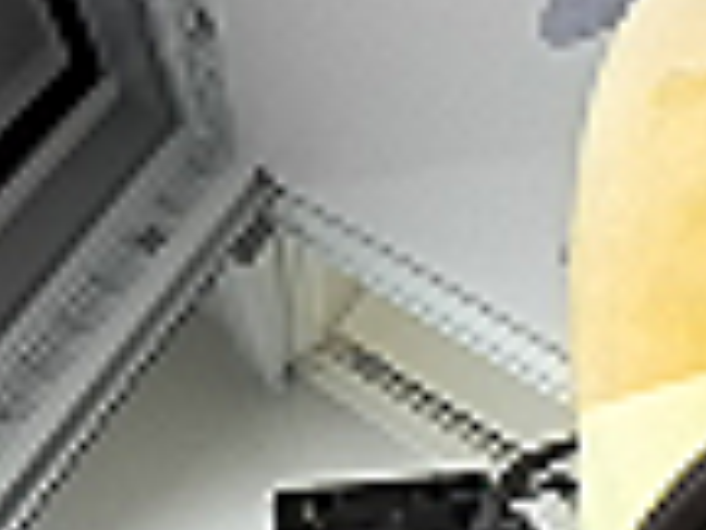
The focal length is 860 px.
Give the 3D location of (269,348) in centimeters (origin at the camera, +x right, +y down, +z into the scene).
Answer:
(-23.8, 24.5, 256.5)

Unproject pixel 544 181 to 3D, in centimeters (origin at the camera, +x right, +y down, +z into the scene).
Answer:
(27.5, -12.0, 120.8)

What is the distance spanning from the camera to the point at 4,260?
64.48 inches

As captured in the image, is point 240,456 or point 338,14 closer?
point 338,14

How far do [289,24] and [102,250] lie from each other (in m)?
0.621

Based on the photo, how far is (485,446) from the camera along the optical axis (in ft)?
8.899

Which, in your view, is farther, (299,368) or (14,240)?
(299,368)

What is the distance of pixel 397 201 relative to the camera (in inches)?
60.07

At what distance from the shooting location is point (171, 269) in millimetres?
1640

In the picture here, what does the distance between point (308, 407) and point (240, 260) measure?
1.038 m

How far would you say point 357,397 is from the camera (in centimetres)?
279.1

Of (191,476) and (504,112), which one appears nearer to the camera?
(504,112)

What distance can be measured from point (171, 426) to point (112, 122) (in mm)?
1376

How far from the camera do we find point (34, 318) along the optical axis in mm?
1599

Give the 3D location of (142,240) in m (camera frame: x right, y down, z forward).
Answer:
(-0.395, -0.046, 1.692)

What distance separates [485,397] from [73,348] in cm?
147.1

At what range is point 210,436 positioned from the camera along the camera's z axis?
283.4cm

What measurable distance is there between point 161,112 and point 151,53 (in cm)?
20.1

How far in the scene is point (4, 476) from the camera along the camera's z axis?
4.996 ft

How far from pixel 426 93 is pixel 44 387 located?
886mm

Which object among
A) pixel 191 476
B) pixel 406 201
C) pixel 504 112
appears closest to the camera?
pixel 504 112

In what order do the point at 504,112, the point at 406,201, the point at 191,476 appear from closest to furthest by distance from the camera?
the point at 504,112, the point at 406,201, the point at 191,476

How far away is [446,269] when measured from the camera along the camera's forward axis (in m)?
1.644
